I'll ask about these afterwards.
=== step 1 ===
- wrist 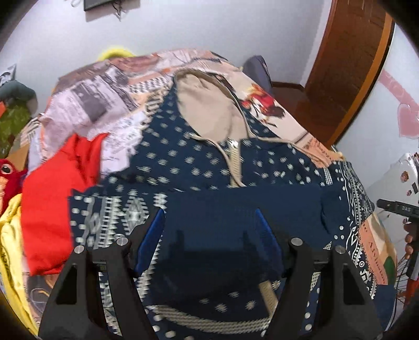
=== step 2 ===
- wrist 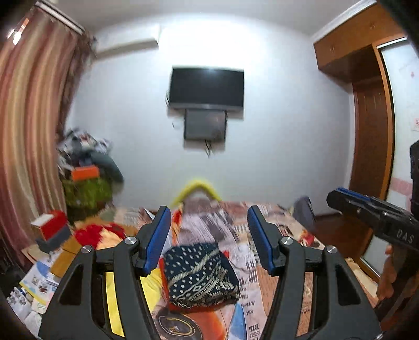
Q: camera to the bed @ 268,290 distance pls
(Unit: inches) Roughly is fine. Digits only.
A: 14
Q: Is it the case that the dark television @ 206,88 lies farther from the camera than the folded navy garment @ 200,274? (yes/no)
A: yes
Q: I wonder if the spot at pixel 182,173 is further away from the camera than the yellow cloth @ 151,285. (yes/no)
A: yes
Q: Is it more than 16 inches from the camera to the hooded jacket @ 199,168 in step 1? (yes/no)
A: no
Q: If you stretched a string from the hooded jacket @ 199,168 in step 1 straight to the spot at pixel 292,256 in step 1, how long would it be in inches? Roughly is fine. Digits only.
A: 7
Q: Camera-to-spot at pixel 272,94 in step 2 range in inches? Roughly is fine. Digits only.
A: 59
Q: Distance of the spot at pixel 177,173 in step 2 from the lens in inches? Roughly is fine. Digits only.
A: 64
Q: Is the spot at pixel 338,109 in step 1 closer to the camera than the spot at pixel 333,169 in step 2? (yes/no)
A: yes
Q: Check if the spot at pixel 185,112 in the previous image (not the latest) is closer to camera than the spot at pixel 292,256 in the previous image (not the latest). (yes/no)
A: no
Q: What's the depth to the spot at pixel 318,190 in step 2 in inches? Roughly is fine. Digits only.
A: 69
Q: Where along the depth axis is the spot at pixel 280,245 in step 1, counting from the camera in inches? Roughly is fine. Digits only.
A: 3
